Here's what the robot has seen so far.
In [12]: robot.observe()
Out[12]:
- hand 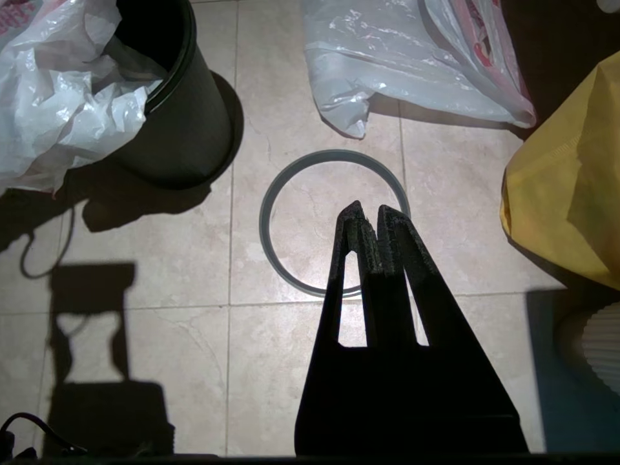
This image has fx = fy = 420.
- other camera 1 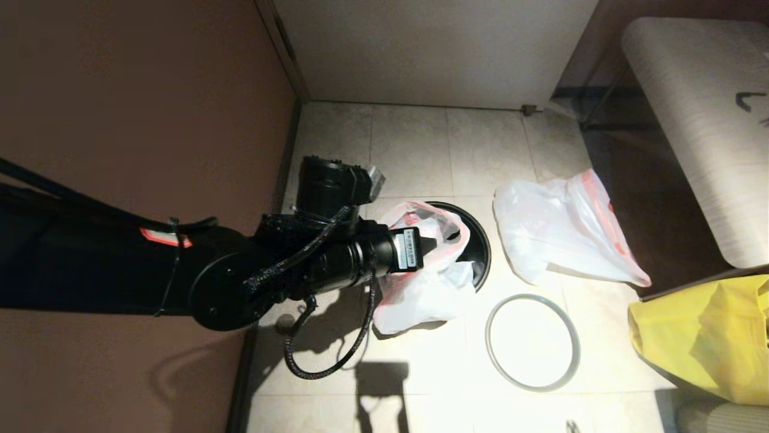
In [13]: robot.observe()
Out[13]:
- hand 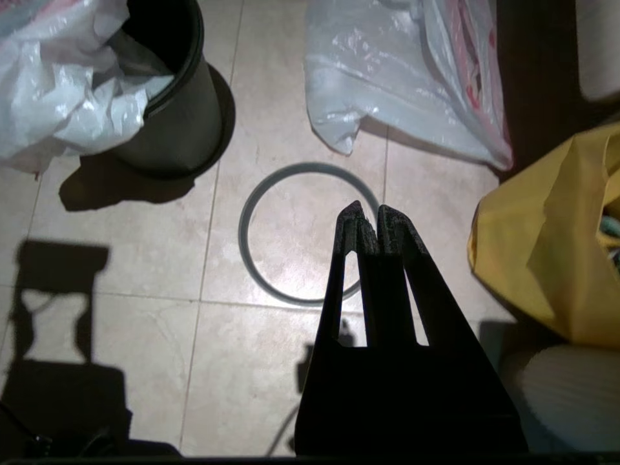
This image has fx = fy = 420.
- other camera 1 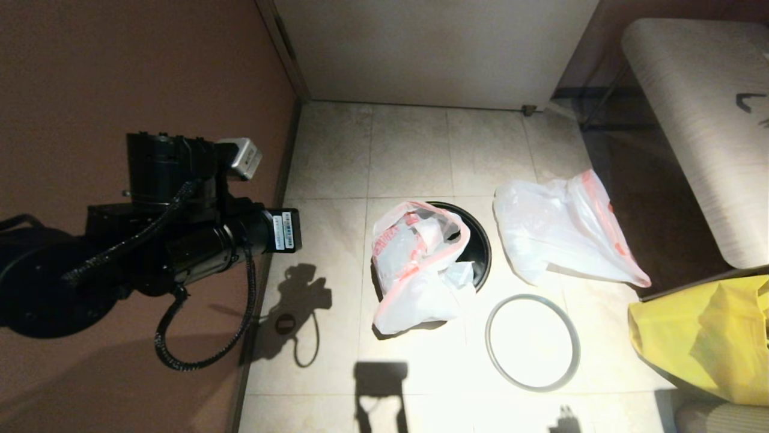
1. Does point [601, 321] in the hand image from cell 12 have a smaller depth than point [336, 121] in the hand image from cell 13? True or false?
true
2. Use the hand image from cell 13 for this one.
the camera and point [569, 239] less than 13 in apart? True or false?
false
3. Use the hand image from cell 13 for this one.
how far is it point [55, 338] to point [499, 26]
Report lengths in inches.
38.5
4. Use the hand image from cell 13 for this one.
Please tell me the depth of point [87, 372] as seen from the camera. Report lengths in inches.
26.9
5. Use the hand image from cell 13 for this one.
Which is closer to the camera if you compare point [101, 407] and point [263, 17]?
point [101, 407]
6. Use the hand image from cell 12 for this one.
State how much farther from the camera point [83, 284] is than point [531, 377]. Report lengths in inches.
4.9
